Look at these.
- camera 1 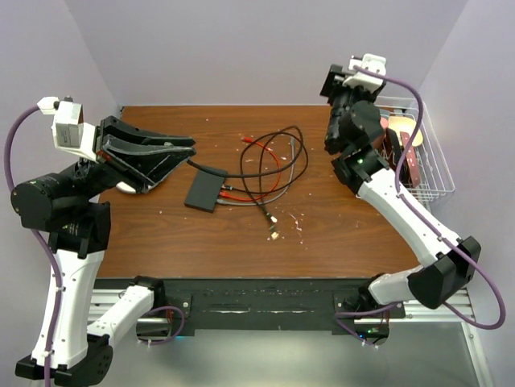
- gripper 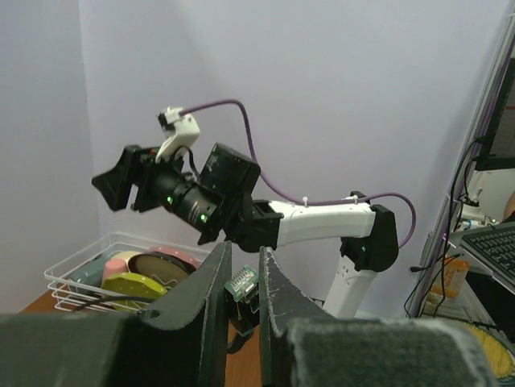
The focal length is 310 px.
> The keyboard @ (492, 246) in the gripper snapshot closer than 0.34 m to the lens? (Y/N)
N.
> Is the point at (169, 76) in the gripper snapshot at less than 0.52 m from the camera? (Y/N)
N.
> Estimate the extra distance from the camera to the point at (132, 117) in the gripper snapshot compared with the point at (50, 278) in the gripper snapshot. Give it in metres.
I'd say 0.130 m.
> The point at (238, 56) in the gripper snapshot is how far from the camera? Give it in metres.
Close to 0.790 m.
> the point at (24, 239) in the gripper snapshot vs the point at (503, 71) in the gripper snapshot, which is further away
My answer is the point at (24, 239) in the gripper snapshot.
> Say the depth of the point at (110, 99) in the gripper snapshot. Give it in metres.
Maybe 0.904 m.
